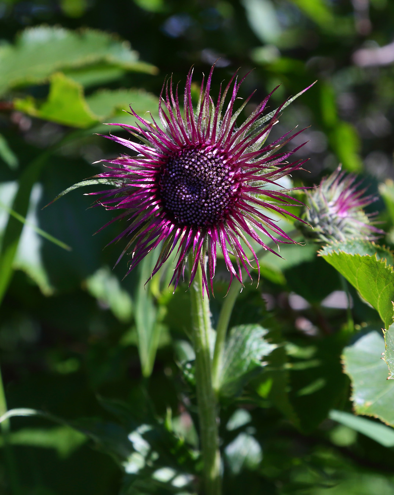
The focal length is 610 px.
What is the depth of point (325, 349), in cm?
19.8
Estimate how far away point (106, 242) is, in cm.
23.9
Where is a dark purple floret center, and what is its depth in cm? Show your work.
Position in the image: (198, 185)
Endpoints: (179, 222), (217, 148)
Size in the image = √((217 − 179)² + (222 − 148)²) = 83 px
True size ≈ 2.0 cm
Depth = focal length × true size / size in the image = 610 × 2.0 / 83 = 14.7 cm
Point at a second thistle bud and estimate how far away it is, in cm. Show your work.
Position in the image: (339, 210)
Endpoints: (317, 187), (369, 239)
Size in the image = √((369 − 317)² + (239 − 187)²) = 74 px
True size ≈ 2.0 cm
Depth = focal length × true size / size in the image = 610 × 2.0 / 74 = 16.5 cm
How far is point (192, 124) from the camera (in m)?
0.144
